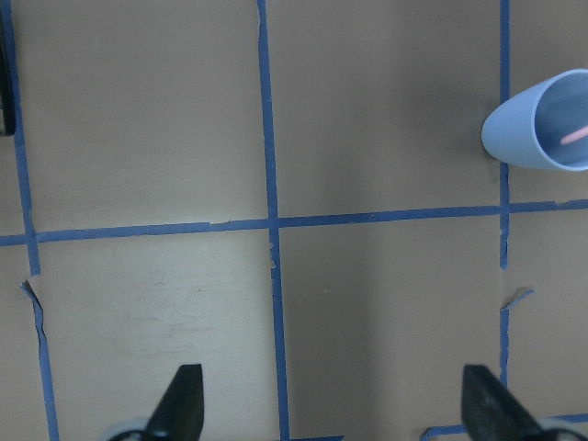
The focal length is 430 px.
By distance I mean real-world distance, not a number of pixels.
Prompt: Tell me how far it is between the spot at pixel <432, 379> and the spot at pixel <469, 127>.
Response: 0.270 m

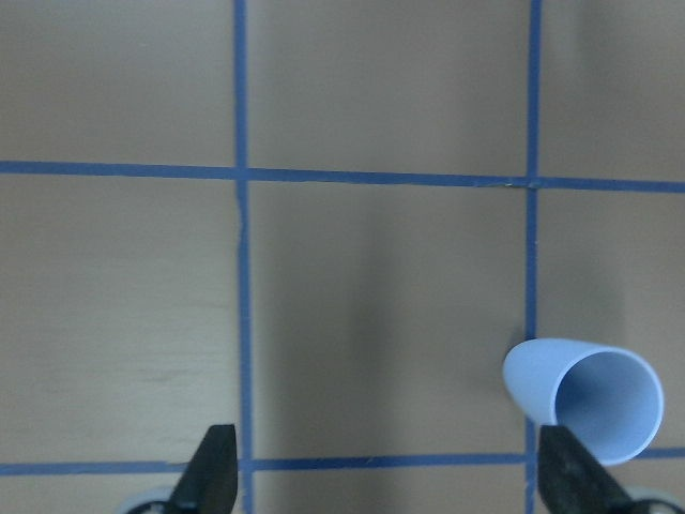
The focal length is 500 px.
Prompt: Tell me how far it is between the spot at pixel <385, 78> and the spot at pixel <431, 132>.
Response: 0.059 m

